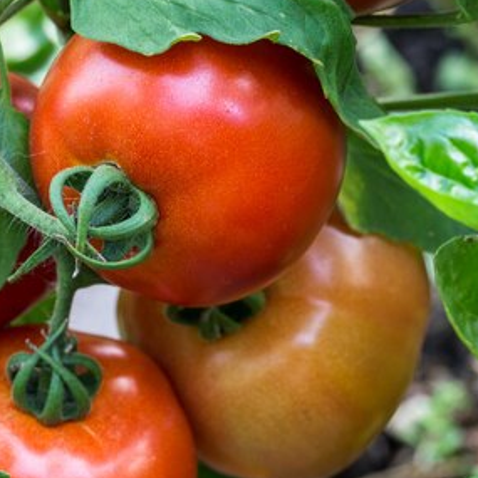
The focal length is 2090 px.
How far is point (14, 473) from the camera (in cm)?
50.9
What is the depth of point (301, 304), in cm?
56.0
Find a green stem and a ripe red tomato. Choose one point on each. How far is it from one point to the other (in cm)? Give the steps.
Green stem: at (413, 20), depth ~ 51.9 cm
Ripe red tomato: at (200, 155), depth ~ 47.3 cm
Gap across the image ~ 6.4 cm
Depth gap = 51.9 - 47.3 = 4.6 cm
Straight-line distance = sqrt(gap across the image**2 + depth gap**2) = sqrt(6.4**2 + 4.6**2) = 7.9 cm
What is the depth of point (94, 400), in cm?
52.7
